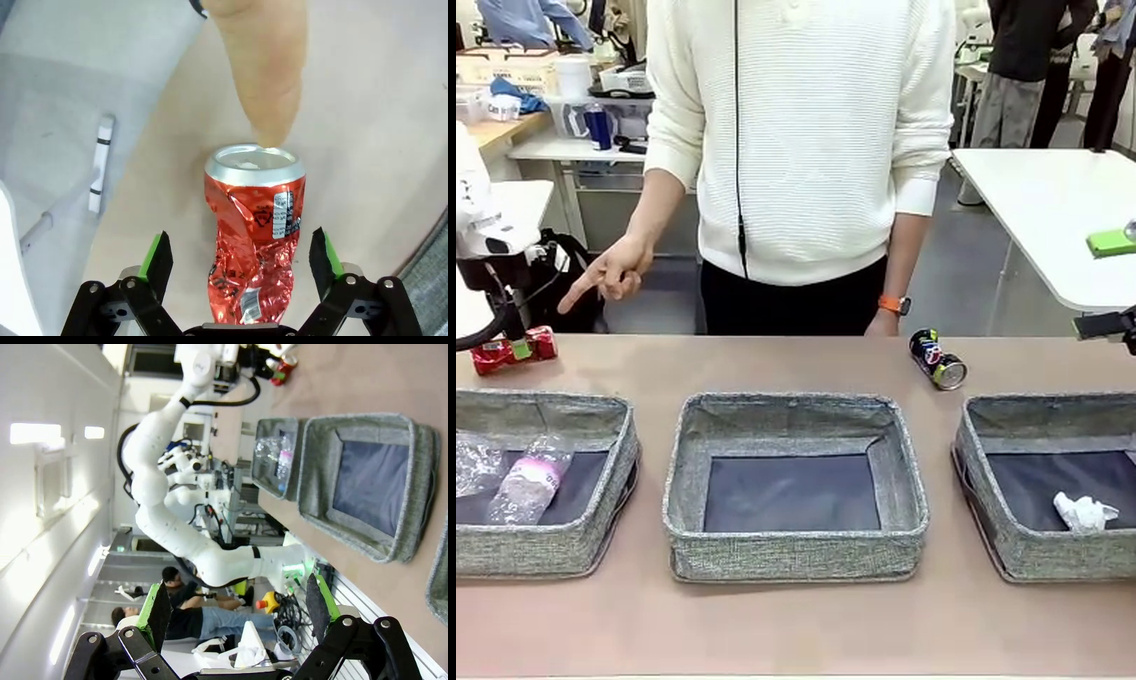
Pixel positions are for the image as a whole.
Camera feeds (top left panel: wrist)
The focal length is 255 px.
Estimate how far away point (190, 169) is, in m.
0.157
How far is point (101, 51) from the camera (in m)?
0.881
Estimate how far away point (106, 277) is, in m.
0.188
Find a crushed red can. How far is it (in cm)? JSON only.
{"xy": [255, 232], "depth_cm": 11.6}
